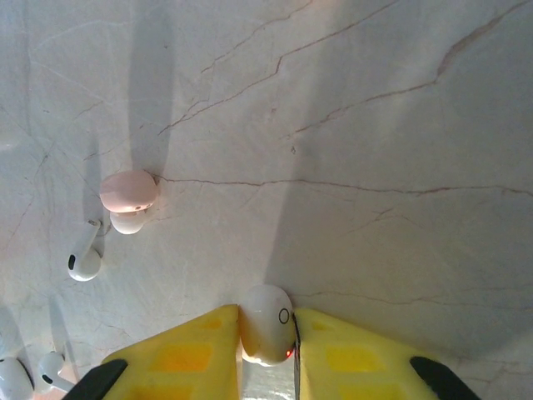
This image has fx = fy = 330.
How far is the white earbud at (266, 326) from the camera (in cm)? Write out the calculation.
Actual size ≈ 2.2 cm
Edges: (262, 284), (271, 365)
Size in pixels = √((271 - 262)² + (365 - 284)²) = 81 px
Distance from the camera = focal length · actual size / size in pixels = 330 · 2.2 / 81 = 9.0 cm
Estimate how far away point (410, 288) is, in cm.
7.4
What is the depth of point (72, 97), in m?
0.13
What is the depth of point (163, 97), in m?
0.10
